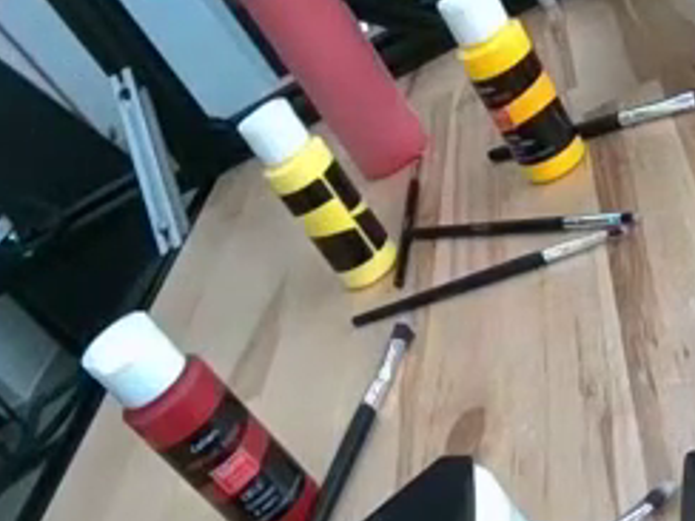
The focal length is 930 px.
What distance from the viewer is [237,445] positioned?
33.8 centimetres

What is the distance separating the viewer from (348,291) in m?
0.494

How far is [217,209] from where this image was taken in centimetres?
73.8

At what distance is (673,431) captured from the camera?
0.279m

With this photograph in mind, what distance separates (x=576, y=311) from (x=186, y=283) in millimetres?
347

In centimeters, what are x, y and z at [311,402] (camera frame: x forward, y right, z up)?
(42.8, -1.5, -6.6)

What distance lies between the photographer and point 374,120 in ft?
1.888

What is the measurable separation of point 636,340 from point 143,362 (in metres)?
0.173

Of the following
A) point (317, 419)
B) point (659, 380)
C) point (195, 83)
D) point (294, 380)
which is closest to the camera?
point (659, 380)

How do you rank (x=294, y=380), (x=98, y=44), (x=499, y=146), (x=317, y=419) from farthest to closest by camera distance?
1. (x=98, y=44)
2. (x=499, y=146)
3. (x=294, y=380)
4. (x=317, y=419)

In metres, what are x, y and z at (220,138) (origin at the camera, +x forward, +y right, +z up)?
(0.813, -0.102, 0.101)

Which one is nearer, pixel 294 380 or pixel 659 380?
pixel 659 380

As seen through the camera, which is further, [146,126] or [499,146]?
[146,126]

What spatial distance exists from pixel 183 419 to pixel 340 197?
167 mm

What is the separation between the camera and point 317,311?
49.9 centimetres

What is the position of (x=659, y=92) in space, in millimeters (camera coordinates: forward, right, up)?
(466, 162, 88)

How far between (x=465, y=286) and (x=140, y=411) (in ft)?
0.527

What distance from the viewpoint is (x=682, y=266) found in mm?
342

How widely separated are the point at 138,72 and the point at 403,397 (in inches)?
18.49

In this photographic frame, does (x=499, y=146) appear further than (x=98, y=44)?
No

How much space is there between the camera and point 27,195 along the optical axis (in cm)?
95.7

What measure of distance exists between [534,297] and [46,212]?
2.184ft

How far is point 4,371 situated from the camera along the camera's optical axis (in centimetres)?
291.3
